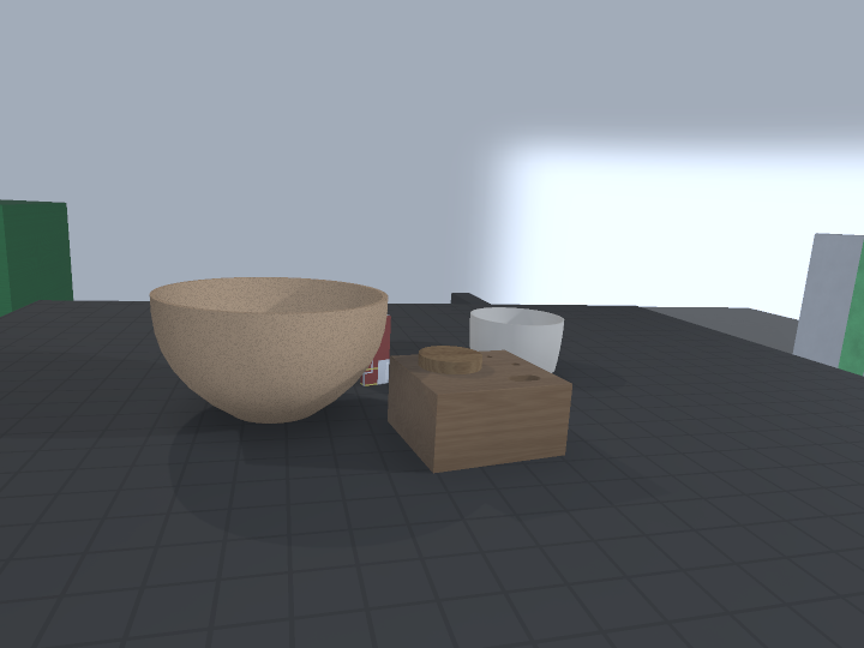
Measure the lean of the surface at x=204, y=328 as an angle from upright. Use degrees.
3
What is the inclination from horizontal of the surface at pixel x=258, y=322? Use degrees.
89
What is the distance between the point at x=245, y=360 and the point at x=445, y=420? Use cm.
14.5
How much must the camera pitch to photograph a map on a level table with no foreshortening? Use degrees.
78
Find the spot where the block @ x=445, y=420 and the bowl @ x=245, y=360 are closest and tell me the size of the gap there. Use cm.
1.3
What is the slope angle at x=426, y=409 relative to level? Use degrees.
90
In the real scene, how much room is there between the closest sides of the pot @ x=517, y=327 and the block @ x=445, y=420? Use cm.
10.9
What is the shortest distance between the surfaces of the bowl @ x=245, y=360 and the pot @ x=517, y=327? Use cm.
15.0
